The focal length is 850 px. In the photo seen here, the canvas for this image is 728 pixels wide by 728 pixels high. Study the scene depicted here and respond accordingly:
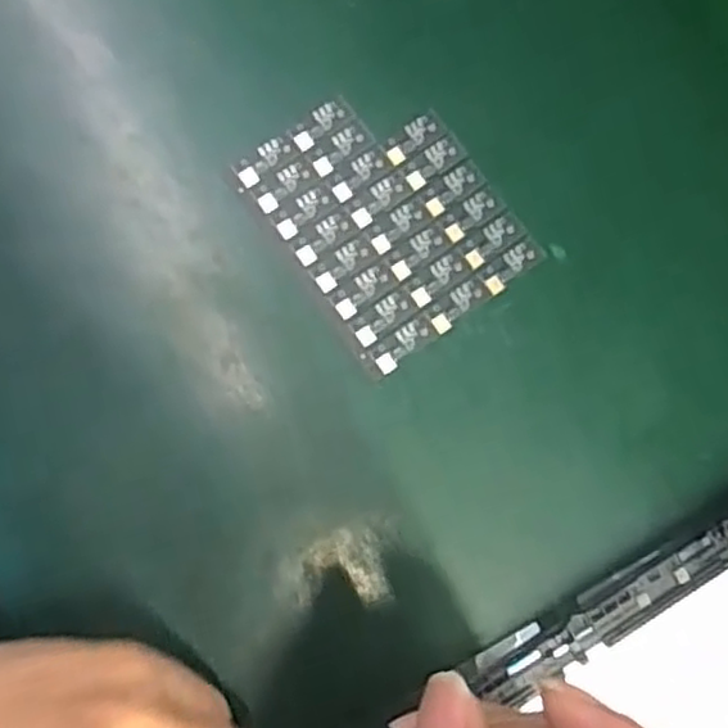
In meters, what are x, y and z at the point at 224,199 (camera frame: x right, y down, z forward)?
(-0.051, -0.060, 0.303)

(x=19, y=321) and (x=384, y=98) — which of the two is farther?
(x=384, y=98)

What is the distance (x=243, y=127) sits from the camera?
1.008 feet

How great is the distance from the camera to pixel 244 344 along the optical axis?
0.299 meters

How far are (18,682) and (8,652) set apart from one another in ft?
0.050

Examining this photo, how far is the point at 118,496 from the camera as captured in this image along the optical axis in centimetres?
28.2

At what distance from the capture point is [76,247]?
29.5 cm

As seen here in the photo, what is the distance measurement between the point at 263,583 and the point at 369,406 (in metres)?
0.070

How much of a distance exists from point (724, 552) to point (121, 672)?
19.5 centimetres

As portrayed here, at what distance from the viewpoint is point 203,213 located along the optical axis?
0.302m

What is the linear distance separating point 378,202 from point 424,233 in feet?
0.066

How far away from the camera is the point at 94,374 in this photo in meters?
0.289

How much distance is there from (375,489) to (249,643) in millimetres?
66

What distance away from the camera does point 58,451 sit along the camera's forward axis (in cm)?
28.1

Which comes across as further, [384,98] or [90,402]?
[384,98]

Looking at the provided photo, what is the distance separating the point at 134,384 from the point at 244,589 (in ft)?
0.258

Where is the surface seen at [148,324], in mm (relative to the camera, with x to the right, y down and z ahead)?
(-76, -14, 295)

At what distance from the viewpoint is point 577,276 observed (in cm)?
31.4

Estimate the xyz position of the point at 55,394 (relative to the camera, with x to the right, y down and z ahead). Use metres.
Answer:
(-0.104, 0.010, 0.285)

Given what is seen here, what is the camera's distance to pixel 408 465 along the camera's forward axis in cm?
30.1
